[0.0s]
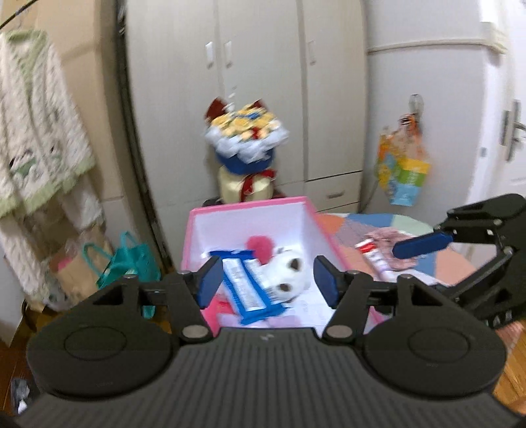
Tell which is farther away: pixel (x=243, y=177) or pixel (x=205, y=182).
pixel (x=205, y=182)
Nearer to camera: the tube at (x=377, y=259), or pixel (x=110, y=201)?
tube at (x=377, y=259)
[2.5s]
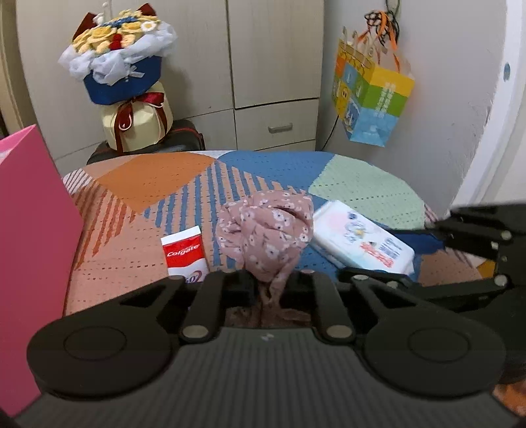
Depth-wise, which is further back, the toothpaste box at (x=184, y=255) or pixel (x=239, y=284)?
toothpaste box at (x=184, y=255)
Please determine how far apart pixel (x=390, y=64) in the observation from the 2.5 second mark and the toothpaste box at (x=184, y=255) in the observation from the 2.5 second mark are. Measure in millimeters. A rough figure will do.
576
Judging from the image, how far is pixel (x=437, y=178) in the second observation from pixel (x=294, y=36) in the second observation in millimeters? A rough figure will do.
636
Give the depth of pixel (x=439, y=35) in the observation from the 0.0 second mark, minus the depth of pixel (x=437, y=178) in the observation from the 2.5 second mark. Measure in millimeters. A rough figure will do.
84
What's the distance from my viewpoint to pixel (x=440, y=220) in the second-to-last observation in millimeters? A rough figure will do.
751
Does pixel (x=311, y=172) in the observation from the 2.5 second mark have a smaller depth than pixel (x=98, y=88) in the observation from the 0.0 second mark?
Yes
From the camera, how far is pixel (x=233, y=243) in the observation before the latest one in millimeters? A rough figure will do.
456
